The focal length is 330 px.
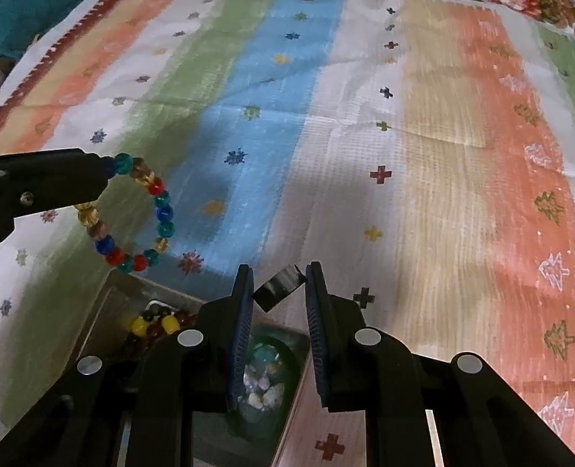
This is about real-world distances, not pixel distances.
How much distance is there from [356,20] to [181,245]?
0.410m

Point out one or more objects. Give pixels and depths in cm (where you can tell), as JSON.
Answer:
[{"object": "striped cloth", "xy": [447, 168], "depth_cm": 28.6}, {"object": "teal pillow", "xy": [32, 1], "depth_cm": 44.9}, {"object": "bracelet", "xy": [164, 217]}, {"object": "jewelry box", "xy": [108, 303], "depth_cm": 19.9}]

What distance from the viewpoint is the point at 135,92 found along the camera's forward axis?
14.85 inches

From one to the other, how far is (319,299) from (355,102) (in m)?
0.289

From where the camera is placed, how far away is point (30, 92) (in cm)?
42.1

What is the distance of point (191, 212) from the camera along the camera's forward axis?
0.290 metres

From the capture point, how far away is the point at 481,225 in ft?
0.853

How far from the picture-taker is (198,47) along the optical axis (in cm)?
41.3

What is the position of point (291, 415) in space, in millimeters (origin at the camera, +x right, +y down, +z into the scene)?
(2, 96, 155)

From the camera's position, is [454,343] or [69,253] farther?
[69,253]

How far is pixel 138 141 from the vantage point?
0.335 m

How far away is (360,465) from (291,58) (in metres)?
0.433

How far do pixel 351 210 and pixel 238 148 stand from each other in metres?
0.129

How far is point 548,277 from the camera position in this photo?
23.2 cm

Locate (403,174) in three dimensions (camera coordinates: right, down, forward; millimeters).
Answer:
(106, -52, 287)

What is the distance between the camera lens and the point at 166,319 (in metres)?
0.232

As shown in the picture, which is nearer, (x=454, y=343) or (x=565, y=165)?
(x=454, y=343)

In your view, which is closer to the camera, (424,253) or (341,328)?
(341,328)
